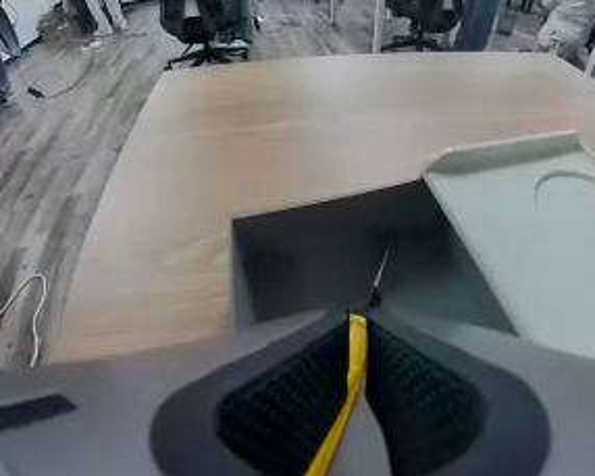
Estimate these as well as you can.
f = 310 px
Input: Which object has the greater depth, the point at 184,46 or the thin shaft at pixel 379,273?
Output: The point at 184,46
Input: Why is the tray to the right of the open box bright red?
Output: It isn't red; the tray-like piece on the right is pale, close to white.
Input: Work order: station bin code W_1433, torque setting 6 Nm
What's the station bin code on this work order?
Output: The station bin code is W_1433.
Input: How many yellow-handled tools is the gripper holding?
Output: It's holding one.
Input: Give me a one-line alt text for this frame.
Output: A gripper holds a yellow-handled tool with a thin metal shaft over a dark open box on a wooden-topped table.
